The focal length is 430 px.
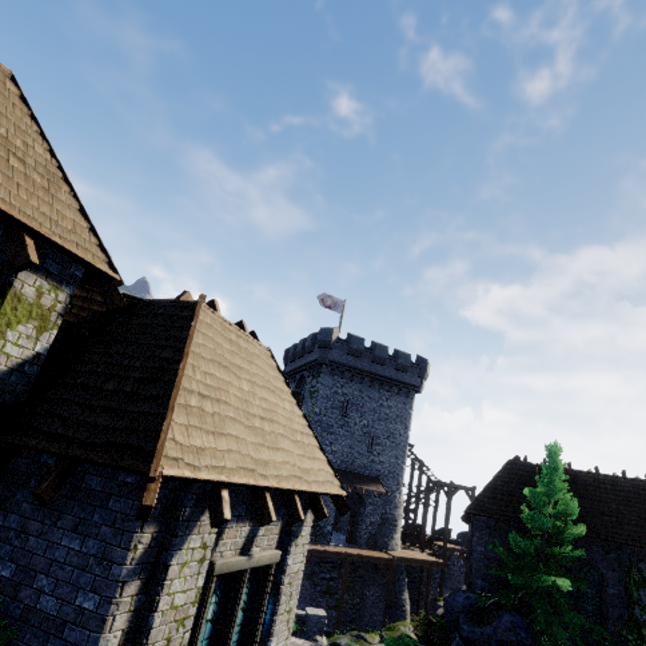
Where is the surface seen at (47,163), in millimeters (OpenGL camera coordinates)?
(-4886, 2836, -8070)

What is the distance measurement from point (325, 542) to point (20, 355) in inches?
1248

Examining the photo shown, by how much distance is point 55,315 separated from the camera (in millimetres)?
7596

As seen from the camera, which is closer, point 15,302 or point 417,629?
point 15,302

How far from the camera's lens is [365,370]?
126ft

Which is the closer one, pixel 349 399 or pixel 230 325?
pixel 230 325

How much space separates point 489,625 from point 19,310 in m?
20.1

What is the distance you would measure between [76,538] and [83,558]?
0.30m

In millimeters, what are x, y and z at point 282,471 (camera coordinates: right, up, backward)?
(-765, -2945, -8469)

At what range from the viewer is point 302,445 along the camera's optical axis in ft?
33.7

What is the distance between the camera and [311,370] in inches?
1569

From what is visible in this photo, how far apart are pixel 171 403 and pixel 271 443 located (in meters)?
2.93

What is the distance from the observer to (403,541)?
42.6m

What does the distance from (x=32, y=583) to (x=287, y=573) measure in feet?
15.8

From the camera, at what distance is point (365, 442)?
37.2m

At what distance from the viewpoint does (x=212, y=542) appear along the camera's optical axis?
685 cm

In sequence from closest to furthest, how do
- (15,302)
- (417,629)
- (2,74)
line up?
1. (15,302)
2. (2,74)
3. (417,629)

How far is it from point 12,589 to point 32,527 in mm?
751

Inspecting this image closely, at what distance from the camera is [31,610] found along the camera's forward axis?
19.2 ft

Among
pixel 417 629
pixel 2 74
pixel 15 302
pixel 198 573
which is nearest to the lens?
pixel 198 573

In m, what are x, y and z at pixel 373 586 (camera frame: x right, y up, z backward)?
(4.12, -21.12, -33.76)

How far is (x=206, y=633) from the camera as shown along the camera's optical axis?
737 centimetres

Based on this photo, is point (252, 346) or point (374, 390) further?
point (374, 390)
